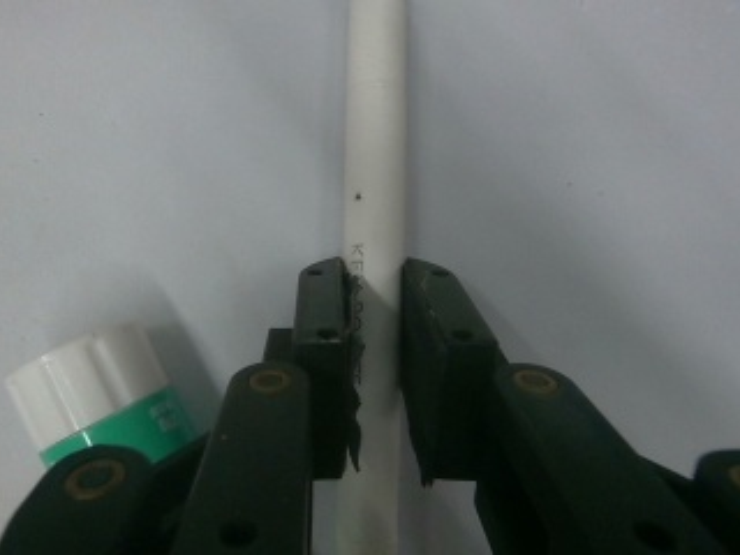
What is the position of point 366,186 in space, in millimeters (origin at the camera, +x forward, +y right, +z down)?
(92, -1, -17)

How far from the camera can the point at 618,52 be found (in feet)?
0.410

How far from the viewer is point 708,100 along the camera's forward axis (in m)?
0.127

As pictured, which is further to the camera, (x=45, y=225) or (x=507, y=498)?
(x=45, y=225)

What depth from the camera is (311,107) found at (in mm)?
113

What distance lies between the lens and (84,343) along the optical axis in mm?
82

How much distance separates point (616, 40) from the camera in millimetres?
125

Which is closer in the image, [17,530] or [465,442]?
[17,530]

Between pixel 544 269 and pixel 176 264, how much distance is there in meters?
0.082

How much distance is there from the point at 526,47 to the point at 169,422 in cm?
11.3

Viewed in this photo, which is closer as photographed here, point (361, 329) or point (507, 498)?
point (507, 498)

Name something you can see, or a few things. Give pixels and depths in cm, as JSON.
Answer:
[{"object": "white pen", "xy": [378, 174], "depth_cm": 9.2}]

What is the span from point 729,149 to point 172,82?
13.1cm

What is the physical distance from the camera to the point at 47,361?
0.078 metres

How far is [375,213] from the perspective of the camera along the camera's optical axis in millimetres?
91

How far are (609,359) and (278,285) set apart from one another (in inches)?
3.01

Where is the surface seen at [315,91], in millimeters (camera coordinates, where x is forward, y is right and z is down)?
(113, -12, -42)

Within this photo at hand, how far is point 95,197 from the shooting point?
0.104 m
